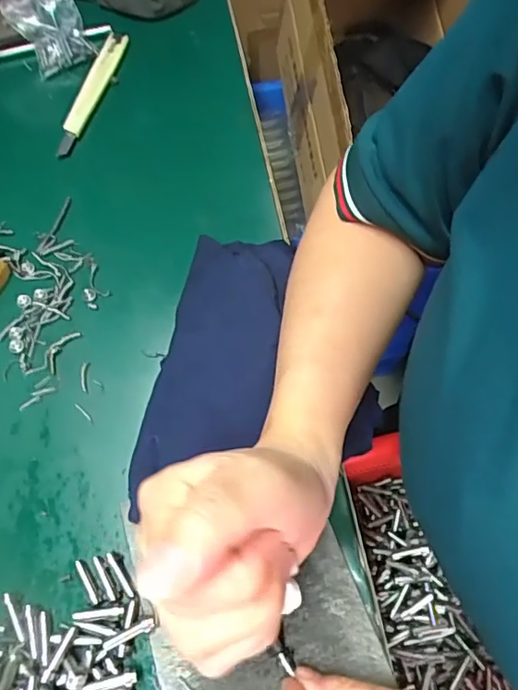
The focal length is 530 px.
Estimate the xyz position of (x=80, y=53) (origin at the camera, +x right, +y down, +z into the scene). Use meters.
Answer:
(-0.163, -0.268, 0.485)

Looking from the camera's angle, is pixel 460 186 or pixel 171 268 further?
pixel 171 268

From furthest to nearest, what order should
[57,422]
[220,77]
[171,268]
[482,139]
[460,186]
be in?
[220,77]
[171,268]
[57,422]
[460,186]
[482,139]

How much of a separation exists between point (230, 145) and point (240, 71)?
0.317 ft

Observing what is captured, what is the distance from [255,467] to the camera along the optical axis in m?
0.19

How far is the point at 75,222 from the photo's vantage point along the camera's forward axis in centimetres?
40.3

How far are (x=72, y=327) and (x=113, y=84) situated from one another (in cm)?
24.7

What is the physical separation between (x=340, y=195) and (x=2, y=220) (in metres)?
0.26

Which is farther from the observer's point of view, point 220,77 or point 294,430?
point 220,77

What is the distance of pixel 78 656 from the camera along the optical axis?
0.27 m

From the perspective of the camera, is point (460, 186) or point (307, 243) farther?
point (307, 243)

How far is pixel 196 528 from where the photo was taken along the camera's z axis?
16.1cm

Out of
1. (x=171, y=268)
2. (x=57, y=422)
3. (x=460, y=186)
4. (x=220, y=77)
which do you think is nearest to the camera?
(x=460, y=186)

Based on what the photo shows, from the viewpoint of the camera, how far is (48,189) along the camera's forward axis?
42.1 cm

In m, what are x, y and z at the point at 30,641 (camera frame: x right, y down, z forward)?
(-0.119, 0.155, 0.276)

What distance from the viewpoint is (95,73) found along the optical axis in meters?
0.47

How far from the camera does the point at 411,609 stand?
1.189 ft

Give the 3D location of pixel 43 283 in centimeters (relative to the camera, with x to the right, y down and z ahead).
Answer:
(-15.3, -4.4, 37.7)

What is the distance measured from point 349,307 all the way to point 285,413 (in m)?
0.07

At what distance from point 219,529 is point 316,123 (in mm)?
591

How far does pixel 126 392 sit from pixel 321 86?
45.3cm

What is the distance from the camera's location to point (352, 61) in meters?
0.74

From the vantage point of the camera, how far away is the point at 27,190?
425 millimetres
